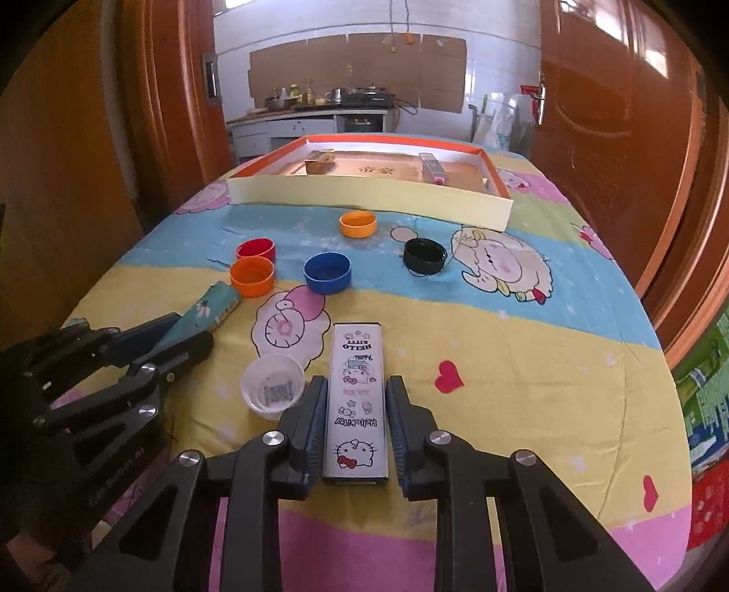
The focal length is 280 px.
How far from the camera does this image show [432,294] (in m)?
0.172

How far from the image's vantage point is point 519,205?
28.4cm

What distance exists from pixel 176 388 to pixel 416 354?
0.427ft

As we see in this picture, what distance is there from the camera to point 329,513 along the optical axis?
3.42 inches

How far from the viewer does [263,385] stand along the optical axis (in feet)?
0.408

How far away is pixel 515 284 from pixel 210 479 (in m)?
0.206

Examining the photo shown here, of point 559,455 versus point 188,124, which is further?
point 188,124

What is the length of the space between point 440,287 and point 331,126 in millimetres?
1831

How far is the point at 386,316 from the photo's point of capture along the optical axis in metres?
0.160

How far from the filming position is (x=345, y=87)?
169.7cm

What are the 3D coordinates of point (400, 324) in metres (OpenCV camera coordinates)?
(0.023, 0.007, 0.155)

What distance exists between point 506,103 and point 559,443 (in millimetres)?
2403

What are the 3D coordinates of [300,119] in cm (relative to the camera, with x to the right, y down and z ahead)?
(-39.6, -128.8, 153.2)

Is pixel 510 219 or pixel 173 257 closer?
pixel 173 257

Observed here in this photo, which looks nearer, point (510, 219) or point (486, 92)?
point (510, 219)

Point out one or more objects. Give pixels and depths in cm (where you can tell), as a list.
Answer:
- white hello kitty box (356,400): 11.2 cm
- patterned cloth (524,345): 14.2 cm
- clear cup (271,385)
- shallow orange-rimmed tray (364,200): 25.1 cm

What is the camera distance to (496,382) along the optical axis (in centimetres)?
12.7

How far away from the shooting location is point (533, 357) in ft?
0.447
